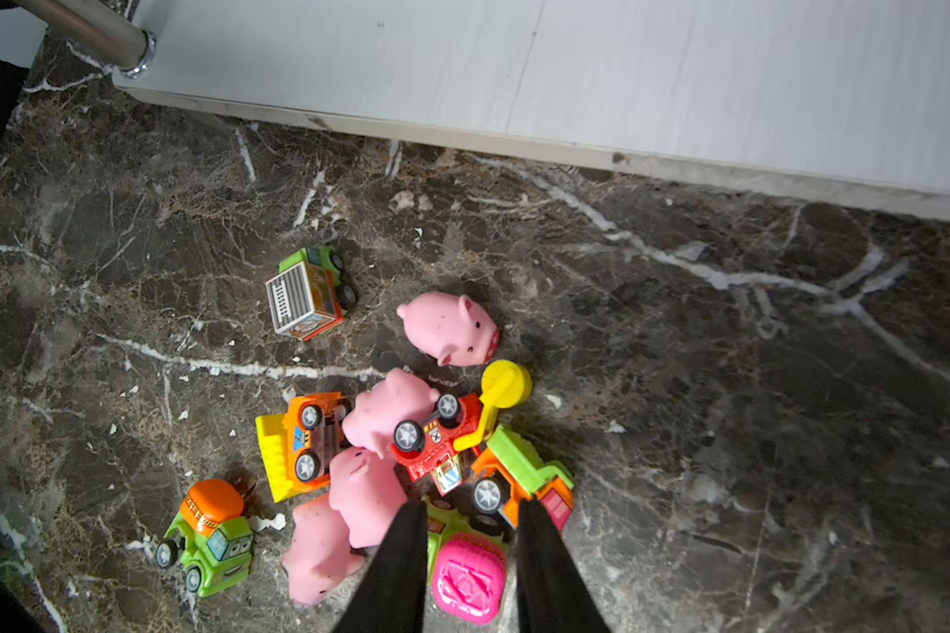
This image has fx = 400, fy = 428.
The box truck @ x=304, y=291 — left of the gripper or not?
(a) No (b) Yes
(b)
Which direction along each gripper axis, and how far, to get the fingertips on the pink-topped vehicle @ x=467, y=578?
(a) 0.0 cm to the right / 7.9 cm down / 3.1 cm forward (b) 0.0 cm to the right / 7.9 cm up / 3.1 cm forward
(a)
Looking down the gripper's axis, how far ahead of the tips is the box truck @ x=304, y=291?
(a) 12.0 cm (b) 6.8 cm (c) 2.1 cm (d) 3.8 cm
(a)
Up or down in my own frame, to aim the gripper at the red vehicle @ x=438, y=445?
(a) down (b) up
(a)
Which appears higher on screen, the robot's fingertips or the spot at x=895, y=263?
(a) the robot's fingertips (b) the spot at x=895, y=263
(b)
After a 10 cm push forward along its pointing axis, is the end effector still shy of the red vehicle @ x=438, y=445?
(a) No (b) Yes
(a)
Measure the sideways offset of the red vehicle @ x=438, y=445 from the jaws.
1.3 cm to the left.
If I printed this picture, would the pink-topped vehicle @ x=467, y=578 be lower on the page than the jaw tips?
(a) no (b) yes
(b)
